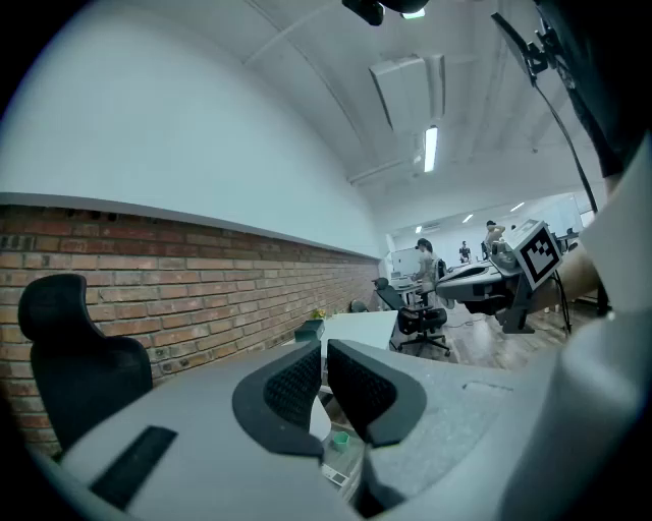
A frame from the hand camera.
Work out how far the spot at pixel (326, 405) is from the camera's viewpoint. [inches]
around 42.4 in
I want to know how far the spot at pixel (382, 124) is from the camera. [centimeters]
around 179.3 cm
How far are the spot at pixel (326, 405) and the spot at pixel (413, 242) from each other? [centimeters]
around 507.7 cm
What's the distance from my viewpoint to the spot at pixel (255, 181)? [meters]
around 0.769 m
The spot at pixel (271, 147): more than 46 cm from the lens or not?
yes
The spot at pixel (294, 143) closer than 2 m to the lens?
yes
